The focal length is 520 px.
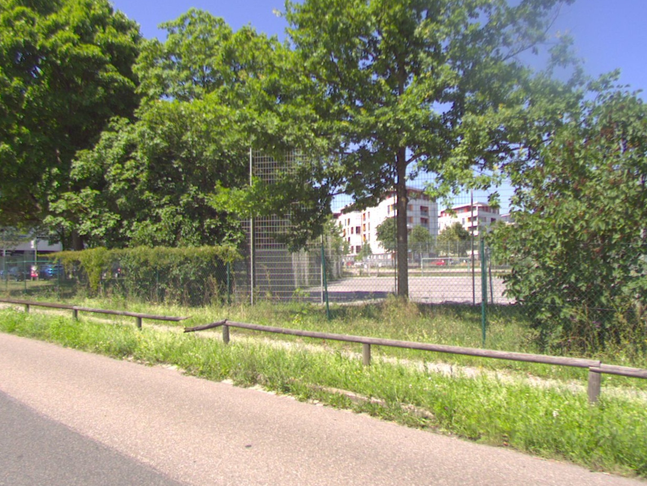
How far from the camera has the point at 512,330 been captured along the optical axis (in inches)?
406

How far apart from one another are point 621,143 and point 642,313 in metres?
2.45

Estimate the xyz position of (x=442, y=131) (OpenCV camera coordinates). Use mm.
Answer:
(2936, -2667, 13025)

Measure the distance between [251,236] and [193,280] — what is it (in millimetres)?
2592

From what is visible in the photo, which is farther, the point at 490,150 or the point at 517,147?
the point at 517,147

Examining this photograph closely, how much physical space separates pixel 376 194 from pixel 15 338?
10250 millimetres

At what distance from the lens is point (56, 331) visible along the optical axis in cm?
983

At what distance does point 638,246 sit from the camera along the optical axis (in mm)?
7402

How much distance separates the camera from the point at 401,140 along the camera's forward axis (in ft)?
43.9

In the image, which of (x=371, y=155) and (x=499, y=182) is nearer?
(x=499, y=182)

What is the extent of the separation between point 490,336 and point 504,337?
0.26 metres

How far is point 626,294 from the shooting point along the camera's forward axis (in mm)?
7268

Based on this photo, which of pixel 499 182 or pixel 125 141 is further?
pixel 125 141

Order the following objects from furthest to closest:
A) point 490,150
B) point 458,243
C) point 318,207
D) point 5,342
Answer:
1. point 458,243
2. point 318,207
3. point 490,150
4. point 5,342

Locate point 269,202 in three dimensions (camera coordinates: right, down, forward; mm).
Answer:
(-1423, -1020, 13517)

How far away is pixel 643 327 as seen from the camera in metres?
7.28

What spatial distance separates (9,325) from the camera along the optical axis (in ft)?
36.6

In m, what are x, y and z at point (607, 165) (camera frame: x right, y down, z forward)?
(4.22, -1.12, 7.91)

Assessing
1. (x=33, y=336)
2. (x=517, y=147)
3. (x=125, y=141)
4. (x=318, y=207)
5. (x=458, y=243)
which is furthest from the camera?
(x=125, y=141)

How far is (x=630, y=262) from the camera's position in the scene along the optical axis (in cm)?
866

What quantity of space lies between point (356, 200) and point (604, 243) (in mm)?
10871

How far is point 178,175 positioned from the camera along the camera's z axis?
23115 mm

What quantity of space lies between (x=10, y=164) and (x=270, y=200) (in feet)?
47.2
